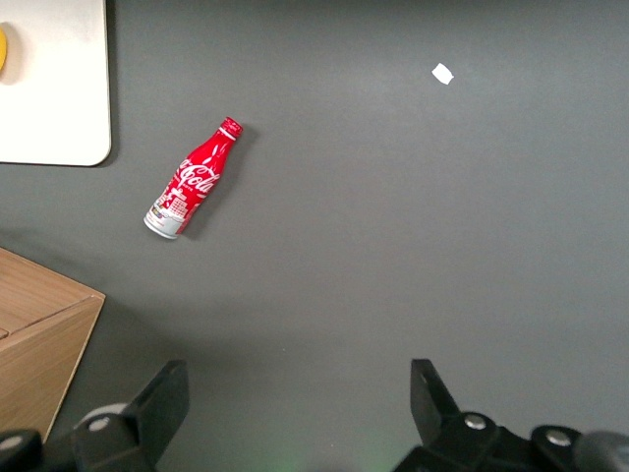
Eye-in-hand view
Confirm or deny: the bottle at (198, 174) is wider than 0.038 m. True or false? true
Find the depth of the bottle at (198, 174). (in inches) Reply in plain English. From the viewpoint of this photo, the bottle at (198, 174) is 20.2 in away.
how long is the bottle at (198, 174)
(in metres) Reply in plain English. The true length of the bottle at (198, 174), not its pixel size, is 0.189 m.
